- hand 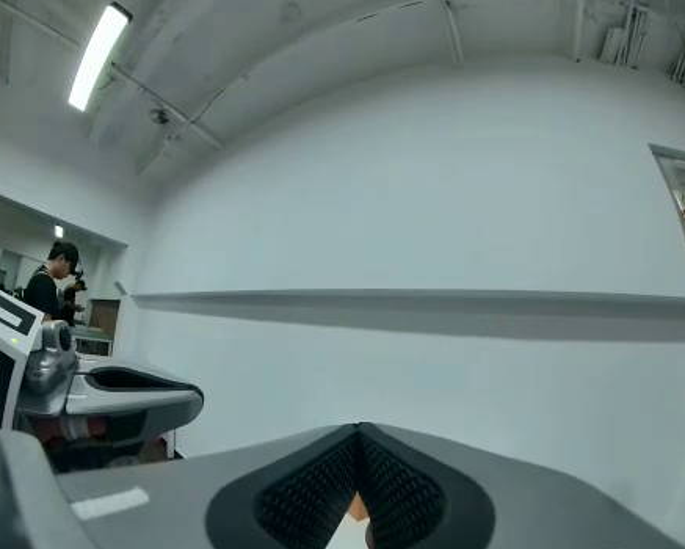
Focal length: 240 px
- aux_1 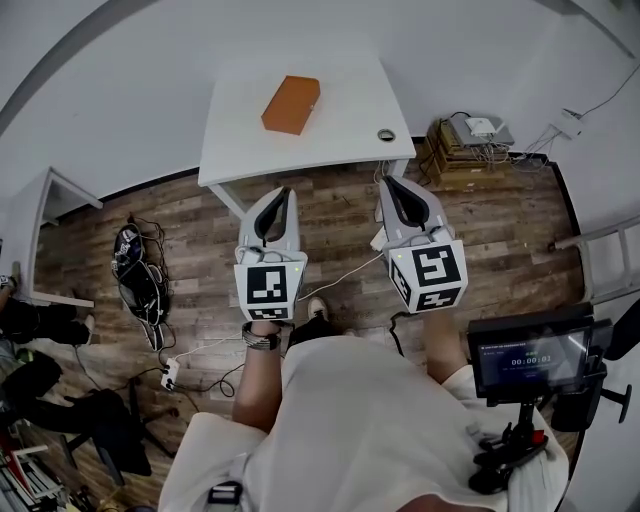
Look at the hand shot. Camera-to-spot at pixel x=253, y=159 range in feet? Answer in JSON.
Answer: {"estimate_ft": 6.2}
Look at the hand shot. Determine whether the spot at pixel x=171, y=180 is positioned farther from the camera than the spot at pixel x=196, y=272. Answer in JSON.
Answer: {"estimate": true}
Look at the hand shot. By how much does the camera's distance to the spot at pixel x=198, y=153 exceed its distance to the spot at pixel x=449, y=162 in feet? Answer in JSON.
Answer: {"estimate_ft": 5.4}
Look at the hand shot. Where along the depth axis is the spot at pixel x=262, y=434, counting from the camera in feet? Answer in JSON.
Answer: {"estimate_ft": 3.9}
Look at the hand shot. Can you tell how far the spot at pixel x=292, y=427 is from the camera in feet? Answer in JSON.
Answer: {"estimate_ft": 3.7}
